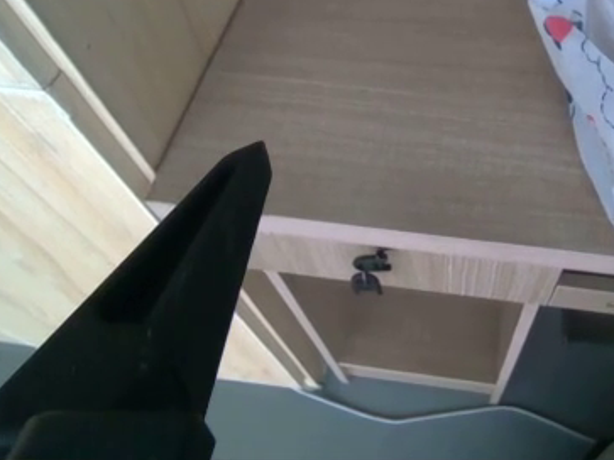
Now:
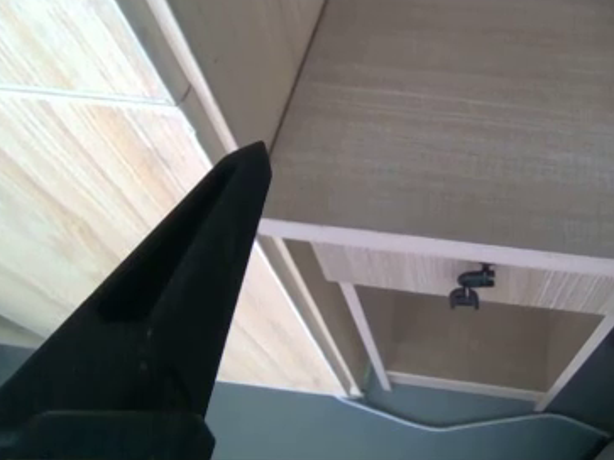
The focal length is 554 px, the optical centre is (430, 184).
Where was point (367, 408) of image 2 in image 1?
[326, 401]
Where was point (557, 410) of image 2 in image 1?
[511, 402]
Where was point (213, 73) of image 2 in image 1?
[86, 59]
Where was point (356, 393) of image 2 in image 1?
[311, 385]
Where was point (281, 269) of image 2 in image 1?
hidden
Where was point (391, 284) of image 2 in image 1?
[305, 271]
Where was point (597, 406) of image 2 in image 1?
[554, 399]
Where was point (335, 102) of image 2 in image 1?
[241, 90]
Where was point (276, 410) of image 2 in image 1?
[235, 401]
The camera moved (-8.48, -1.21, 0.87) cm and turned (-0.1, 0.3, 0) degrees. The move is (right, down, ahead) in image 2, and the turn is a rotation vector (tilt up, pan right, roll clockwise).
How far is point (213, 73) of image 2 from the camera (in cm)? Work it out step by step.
Match in image 1: (86, 59)
Lens distortion: small
Without the rotation = (86, 59) rotated by (0.1, -0.3, 0) degrees = (82, 58)
Disparity in x = 82 - 213 = -131 px
Pixels from centre = 82 - 430 = -348 px
Depth = (focal length × move right - pixels from centre × move ahead) / disparity = (554 × (-8.48) - (-348) × 0.87) / (-131) = (-4697.92 - (-302.76)) / (-131) = -4395.16 / (-131) = 33.6 cm
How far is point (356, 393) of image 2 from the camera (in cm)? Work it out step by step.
Match in image 1: (311, 385)
Lens distortion: small
Without the rotation = (311, 385) rotated by (0.1, -0.3, 0) degrees = (308, 384)
Disparity in x = 308 - 356 = -48 px
Pixels from centre = 308 - 430 = -122 px
Depth = (focal length × move right - pixels from centre × move ahead) / disparity = (554 × (-8.48) - (-122) × 0.87) / (-48) = (-4697.92 - (-106.14)) / (-48) = -4591.78 / (-48) = 95.7 cm
